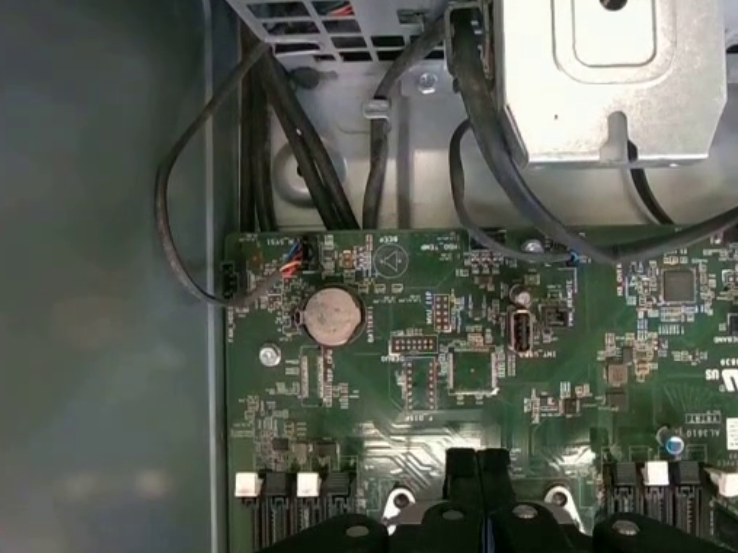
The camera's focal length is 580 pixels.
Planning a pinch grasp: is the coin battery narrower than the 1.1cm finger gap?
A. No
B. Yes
A

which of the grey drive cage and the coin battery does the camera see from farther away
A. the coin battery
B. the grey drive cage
A

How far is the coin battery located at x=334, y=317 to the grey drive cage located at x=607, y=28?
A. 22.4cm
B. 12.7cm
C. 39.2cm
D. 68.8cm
B

